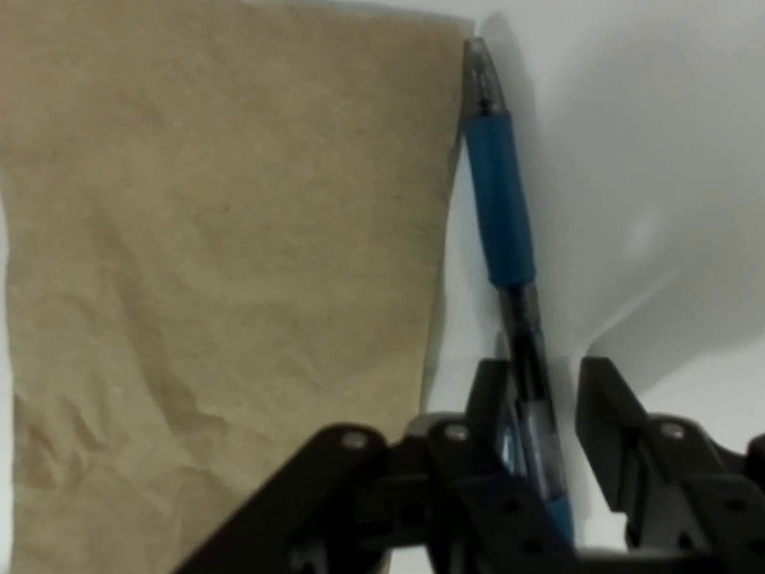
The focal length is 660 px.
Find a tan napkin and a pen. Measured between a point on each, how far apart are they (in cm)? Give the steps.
Tan napkin: at (227, 130), depth ≈ 14.7 cm
Pen: at (505, 228), depth ≈ 15.1 cm
Offset in the image plane ≈ 6.6 cm
Depth offset = 15.1 - 14.7 = 0.4 cm
Distance = √(offset in the image plane² + depth offset²) = √(6.6² + 0.4²) = 6.6 cm
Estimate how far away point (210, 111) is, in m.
0.146
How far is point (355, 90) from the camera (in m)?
0.144
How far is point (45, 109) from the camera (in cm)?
14.7
